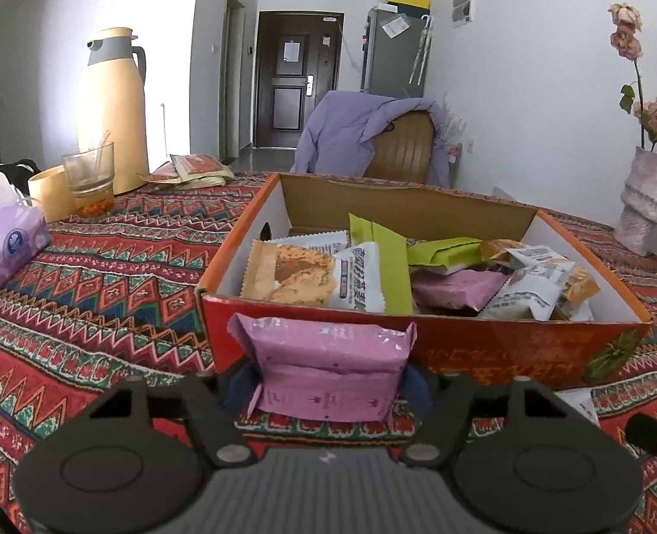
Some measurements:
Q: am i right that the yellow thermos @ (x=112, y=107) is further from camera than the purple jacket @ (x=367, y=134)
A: No
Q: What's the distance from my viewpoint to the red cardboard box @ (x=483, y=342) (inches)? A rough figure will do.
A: 6 inches
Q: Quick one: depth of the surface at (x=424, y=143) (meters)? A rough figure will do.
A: 1.08 meters
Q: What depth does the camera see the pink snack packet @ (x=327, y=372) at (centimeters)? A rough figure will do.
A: 13 centimeters
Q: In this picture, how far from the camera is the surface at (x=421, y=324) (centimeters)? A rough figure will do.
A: 15 centimeters
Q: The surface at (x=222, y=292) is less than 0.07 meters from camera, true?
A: No
